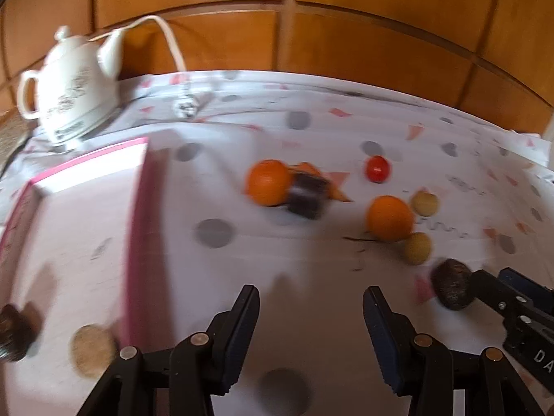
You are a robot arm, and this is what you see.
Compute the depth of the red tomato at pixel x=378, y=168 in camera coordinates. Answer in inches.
9.6 in, roughly.
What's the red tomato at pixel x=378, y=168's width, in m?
I'd estimate 0.029 m.
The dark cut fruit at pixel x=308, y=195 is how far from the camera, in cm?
That's 18.3 cm.
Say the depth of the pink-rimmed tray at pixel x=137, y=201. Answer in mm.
About 154 mm.
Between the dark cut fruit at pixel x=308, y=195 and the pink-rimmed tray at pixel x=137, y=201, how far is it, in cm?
It's about 13.0 cm.
